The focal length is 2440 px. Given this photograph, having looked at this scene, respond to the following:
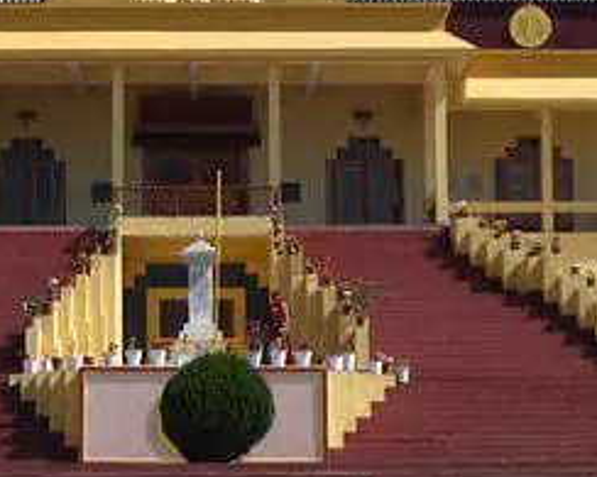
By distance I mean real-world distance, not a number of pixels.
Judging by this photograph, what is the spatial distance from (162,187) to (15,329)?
6.78m

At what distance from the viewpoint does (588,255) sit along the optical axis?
46491mm

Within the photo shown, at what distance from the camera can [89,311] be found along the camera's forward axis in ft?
131

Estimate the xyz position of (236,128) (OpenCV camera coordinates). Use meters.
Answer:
(-1.22, -2.15, 47.66)

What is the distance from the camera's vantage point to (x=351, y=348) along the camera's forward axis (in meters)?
36.4

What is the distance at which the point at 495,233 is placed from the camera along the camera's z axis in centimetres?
4203

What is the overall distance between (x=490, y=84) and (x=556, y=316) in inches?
431

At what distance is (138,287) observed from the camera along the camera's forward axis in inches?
1728

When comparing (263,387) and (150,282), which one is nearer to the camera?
(263,387)

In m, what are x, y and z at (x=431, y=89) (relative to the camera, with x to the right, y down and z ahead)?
(2.51, -2.81, 46.10)

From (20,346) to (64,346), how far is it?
1023 mm

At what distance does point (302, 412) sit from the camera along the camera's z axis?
32.2 metres

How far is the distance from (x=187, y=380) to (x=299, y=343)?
273 inches

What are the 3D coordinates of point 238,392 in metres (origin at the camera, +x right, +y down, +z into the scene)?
(-0.77, 1.97, 31.40)

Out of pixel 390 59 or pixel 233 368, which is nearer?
pixel 233 368

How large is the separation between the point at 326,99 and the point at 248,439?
18.2 m

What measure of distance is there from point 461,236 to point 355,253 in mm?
1842

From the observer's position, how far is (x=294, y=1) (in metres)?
46.3

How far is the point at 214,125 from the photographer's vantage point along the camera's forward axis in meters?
47.7

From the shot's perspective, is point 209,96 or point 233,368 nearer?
point 233,368

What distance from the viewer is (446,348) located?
37639 millimetres
